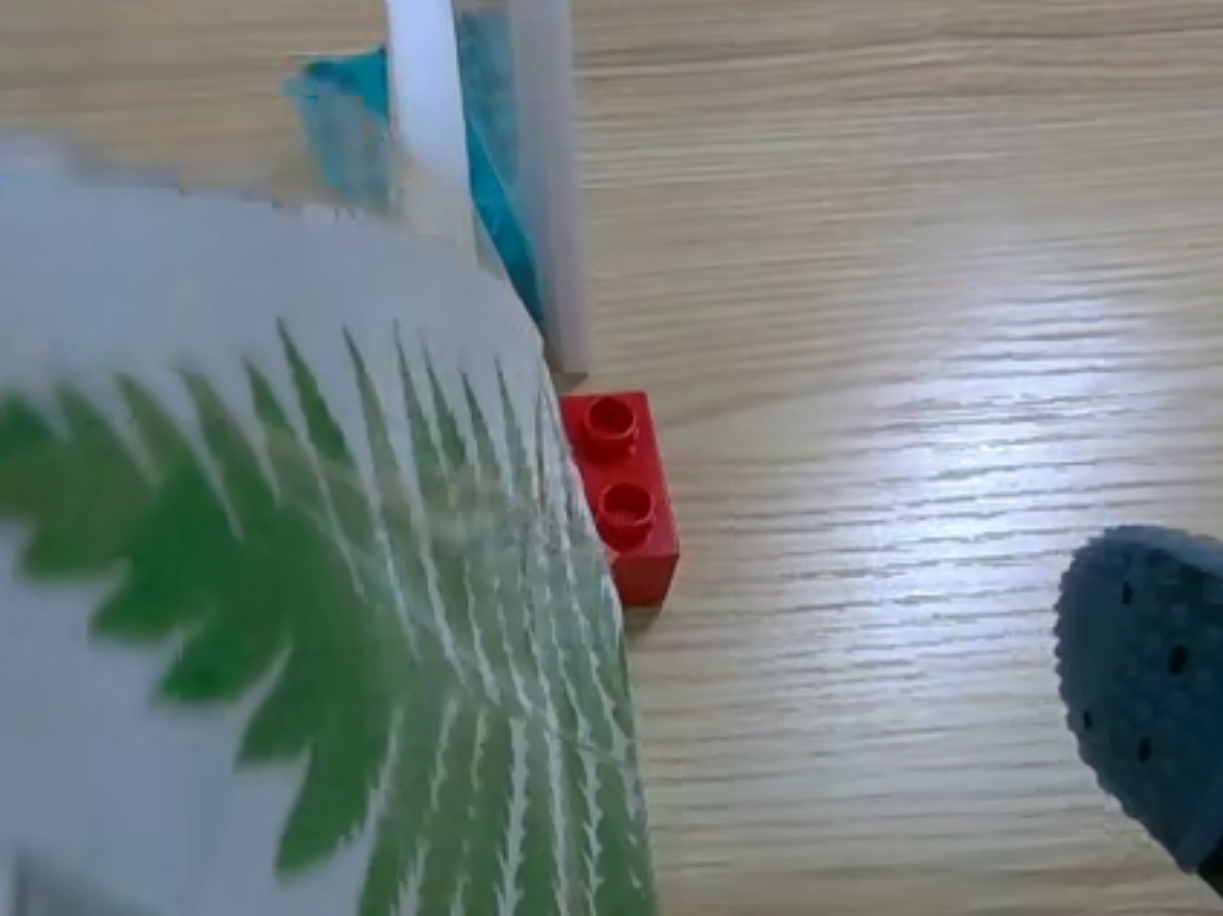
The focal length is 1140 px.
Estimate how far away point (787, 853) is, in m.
0.18
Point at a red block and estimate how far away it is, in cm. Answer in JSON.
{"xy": [611, 426], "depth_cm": 18.8}
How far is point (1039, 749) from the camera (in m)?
0.18
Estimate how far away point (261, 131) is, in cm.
25.1
